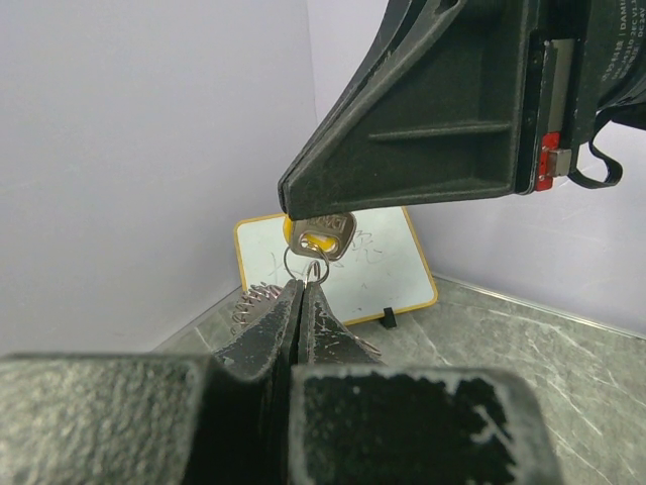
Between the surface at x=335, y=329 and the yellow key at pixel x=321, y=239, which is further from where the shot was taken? It would be the yellow key at pixel x=321, y=239.
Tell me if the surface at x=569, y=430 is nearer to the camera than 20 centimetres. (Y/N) N.
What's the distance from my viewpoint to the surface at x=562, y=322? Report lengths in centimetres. Its depth is about 60 centimetres.
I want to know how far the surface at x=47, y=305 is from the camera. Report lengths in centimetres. Roughly 50 centimetres.
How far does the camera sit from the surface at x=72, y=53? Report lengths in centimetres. The surface at x=72, y=53 sits about 45 centimetres away.
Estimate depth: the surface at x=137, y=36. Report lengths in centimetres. The camera is 50 centimetres from the surface at x=137, y=36.
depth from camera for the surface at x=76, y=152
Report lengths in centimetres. The surface at x=76, y=152 sits about 48 centimetres away.
